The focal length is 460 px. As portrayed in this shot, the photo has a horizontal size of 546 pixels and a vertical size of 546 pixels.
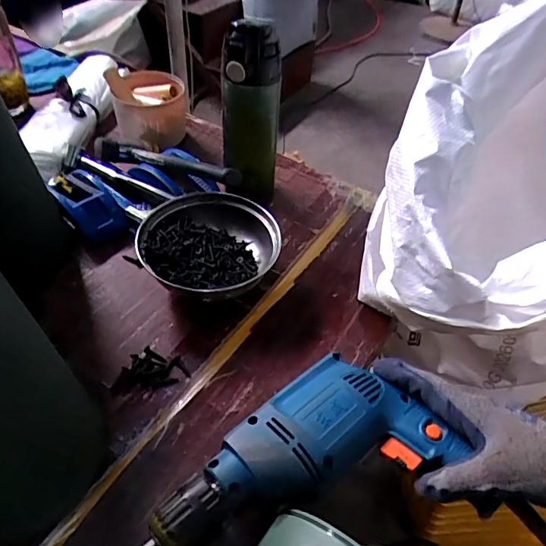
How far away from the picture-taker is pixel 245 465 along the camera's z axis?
1.115 ft

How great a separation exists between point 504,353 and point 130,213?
18.37 inches

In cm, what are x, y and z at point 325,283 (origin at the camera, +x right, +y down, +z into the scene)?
(6.3, 1.2, 54.9)

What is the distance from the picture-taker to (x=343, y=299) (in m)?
0.54

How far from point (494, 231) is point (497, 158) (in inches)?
4.30

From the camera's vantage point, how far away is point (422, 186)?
1.341ft

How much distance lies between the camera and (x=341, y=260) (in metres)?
0.57

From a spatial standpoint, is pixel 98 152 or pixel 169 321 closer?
pixel 169 321

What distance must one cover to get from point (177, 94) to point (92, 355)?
41.6 centimetres

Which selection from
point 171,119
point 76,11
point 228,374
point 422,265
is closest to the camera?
point 422,265

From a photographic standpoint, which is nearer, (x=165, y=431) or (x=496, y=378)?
(x=165, y=431)

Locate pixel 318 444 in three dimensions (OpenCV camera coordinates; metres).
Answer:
(0.035, 0.131, 0.350)

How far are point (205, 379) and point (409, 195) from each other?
26.1cm

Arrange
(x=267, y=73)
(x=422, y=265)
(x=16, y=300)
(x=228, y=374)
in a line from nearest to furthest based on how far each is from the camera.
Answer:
(x=16, y=300) → (x=422, y=265) → (x=228, y=374) → (x=267, y=73)

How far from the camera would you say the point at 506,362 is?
480mm

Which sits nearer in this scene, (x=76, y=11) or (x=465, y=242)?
(x=465, y=242)

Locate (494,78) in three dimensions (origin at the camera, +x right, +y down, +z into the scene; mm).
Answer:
(227, -199, 469)

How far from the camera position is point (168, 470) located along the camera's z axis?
38.9 centimetres

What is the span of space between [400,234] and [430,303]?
0.07 meters

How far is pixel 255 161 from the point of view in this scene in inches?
24.01

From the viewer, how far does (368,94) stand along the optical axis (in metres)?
2.47

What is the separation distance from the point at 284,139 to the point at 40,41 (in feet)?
4.62

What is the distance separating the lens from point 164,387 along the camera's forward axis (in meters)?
0.44
